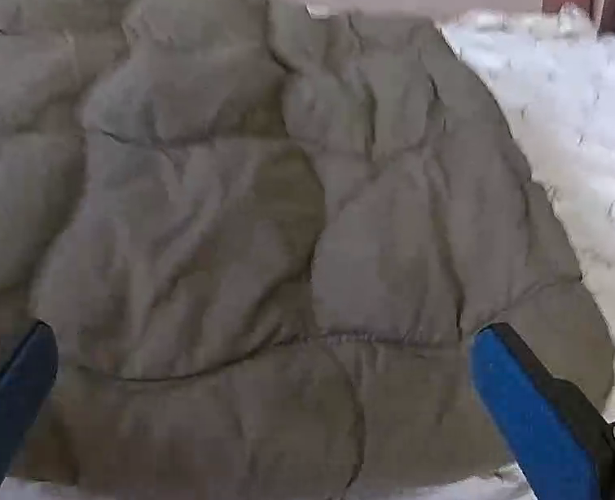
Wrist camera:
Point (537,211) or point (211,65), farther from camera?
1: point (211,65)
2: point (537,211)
1
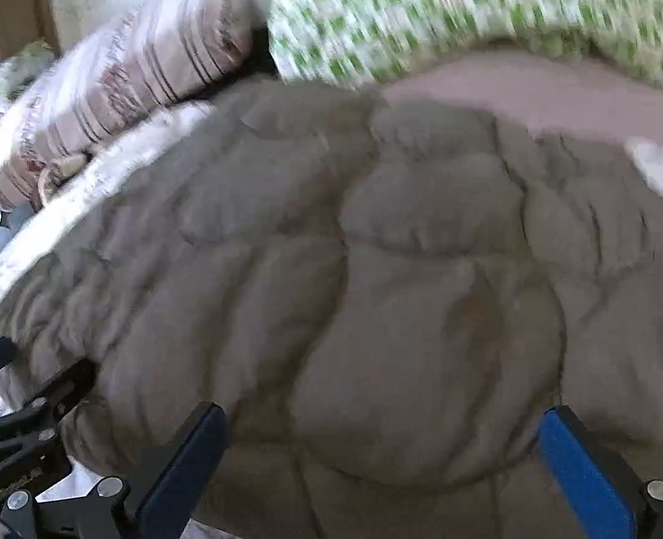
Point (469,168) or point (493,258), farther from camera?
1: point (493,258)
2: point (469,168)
2
